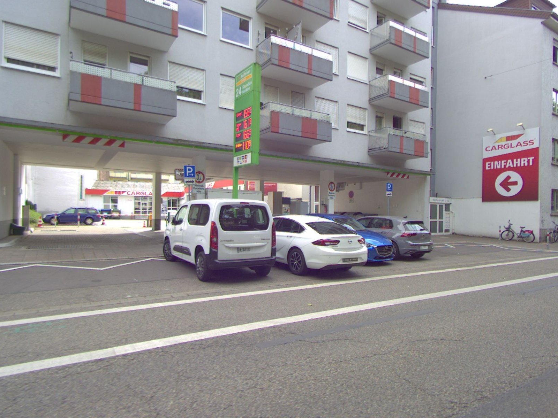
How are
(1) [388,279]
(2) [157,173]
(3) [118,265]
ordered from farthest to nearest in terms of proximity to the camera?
(2) [157,173]
(3) [118,265]
(1) [388,279]

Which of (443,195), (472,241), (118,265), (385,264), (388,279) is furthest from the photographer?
(443,195)

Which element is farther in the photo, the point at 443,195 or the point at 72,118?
the point at 443,195

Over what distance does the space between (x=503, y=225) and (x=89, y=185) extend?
49.1 meters

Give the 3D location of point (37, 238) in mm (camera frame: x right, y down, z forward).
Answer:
(-9379, 1094, 12874)

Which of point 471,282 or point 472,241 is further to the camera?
point 472,241

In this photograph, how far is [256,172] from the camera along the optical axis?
23.7 m

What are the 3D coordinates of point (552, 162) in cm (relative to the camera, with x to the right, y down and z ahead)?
(1644, -268, 2146)

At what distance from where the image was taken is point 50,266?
26.6 ft

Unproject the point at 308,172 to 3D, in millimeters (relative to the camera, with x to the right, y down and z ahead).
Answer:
(1954, -2342, 22945)

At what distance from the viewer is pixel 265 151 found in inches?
619

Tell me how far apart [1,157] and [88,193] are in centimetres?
4001

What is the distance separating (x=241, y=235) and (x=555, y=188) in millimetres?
23191

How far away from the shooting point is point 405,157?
21.9 m

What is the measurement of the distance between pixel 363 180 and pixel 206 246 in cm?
2136

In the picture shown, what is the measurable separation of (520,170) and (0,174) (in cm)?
2584

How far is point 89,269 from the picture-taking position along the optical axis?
8070 mm

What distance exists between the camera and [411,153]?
20826 mm

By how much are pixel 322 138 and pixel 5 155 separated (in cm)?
1378

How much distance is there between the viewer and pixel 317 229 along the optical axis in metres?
8.67

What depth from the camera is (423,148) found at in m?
20.5

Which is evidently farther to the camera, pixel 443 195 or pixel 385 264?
pixel 443 195

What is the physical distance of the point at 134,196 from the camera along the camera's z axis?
62150 mm
